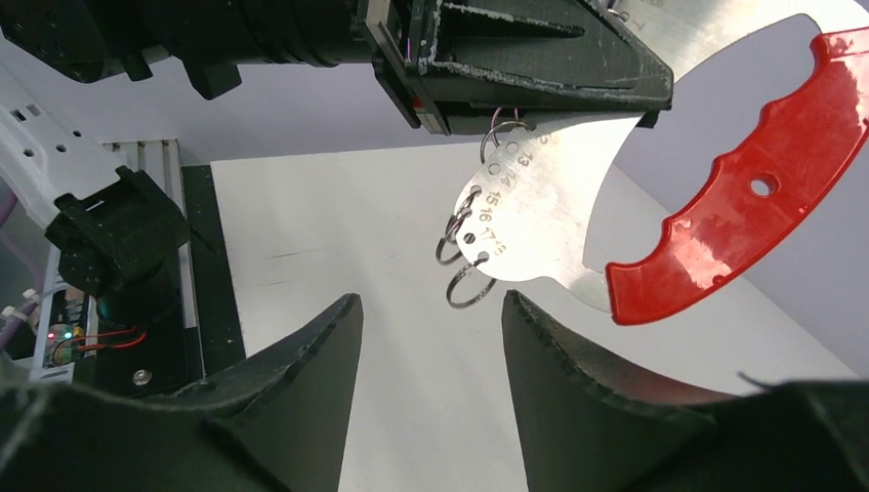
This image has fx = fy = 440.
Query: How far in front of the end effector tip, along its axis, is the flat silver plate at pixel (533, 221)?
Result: 0.022 m
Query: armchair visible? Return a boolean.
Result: false
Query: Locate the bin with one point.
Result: not visible
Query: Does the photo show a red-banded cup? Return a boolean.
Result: false
